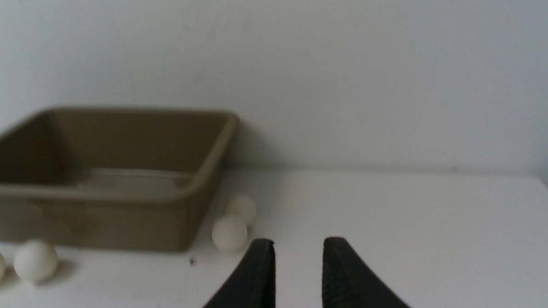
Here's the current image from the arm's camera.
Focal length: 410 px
I'd like the distance from the camera to the point at (158, 49). Use m.
=> 0.58
Could you estimate how far the point at (490, 224) is from the camera? Use m.
=> 0.50
Tell me the distance from the viewpoint to the point at (189, 32). Use m.
=> 0.57
how about the point at (37, 231), is it farther than 0.3 metres from the camera
Write 1 for yes and 0 for no.
=> 1
Find out if the point at (332, 79) is farther than 1 metre from the camera
Write 1 for yes and 0 for no.
=> 0
Is the separation between the point at (268, 211) and the camera under 0.9 metres? Write 1 for yes and 0 for no.
=> 1
Estimate depth: the point at (380, 200). Use m.
=> 0.56
